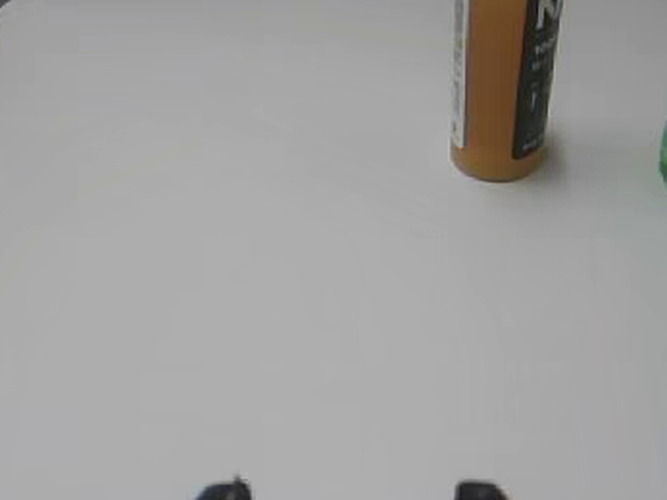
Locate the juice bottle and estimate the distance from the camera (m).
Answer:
(508, 33), 0.445 m

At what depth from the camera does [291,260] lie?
46.8 cm

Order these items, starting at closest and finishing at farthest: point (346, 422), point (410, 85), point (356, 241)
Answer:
point (346, 422)
point (356, 241)
point (410, 85)

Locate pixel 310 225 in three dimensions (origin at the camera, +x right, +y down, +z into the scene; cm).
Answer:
(-1.2, -1.2, 48.6)

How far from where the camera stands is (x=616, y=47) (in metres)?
0.596

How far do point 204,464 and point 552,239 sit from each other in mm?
209

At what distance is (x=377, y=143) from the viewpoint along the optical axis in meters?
0.533

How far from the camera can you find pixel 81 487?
0.377m

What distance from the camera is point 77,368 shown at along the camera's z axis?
1.383ft

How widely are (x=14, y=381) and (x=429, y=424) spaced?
18.4 cm

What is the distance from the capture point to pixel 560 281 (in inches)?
17.88

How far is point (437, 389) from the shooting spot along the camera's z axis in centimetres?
40.9

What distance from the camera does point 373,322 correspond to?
43.8 centimetres

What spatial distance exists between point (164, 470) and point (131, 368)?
57 millimetres

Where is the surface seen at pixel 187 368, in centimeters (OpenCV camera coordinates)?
(-6.6, 5.3, 42.0)

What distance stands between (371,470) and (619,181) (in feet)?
0.732

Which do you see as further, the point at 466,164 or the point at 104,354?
the point at 466,164

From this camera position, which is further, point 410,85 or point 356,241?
point 410,85
